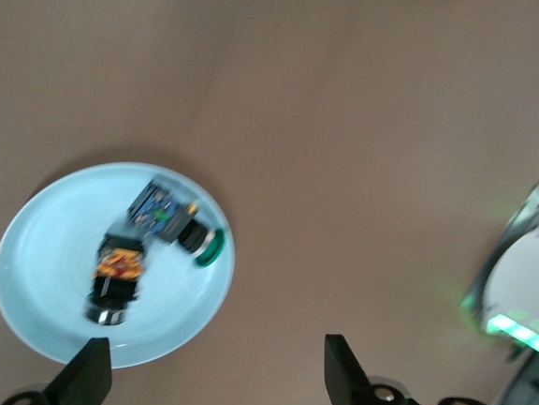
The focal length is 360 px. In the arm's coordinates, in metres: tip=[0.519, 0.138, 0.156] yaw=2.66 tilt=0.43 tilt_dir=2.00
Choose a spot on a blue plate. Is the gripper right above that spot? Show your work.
Blue plate: pixel (45, 262)
Going straight down, the gripper lands at: (170, 230)
Error right in the picture ≈ -0.098 m
Error up in the picture ≈ -0.023 m
Picture right, in the arm's axes = (cos(yaw), sin(yaw)) = (cos(2.66), sin(2.66)) = (-0.886, 0.463)
Picture up, in the arm's axes = (-sin(yaw), cos(yaw)) = (-0.463, -0.886)
Move = error right · picture right + error up · picture up = -0.098 · (-0.886, 0.463) + (-0.023) · (-0.463, -0.886) = (0.097, -0.025) m
New position = tip + move = (0.519, 0.138) + (0.097, -0.025) = (0.616, 0.113) m
Length of the move = √(0.097² + (-0.025)²) = 0.100 m
Lined up (within 0.02 m)? 0.100 ≥ 0.02, so no
